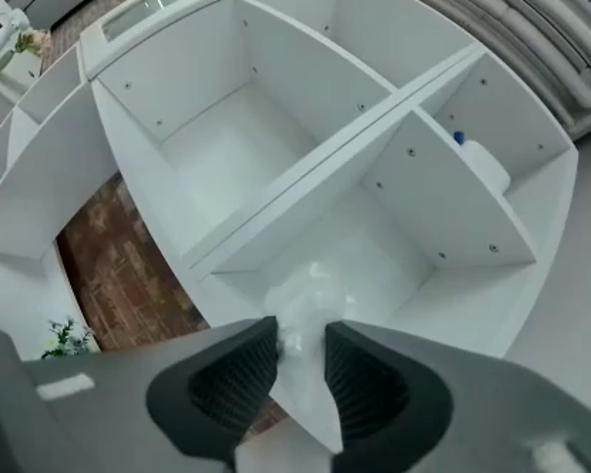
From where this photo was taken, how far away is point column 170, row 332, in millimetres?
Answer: 483 mm.
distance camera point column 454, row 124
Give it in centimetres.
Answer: 40.9 cm.
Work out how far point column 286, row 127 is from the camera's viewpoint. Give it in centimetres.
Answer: 47.4 cm.
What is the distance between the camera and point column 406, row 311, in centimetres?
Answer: 37.9 cm.
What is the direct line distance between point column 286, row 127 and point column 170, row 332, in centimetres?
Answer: 58.4 cm.
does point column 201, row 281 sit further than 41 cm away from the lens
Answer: No.
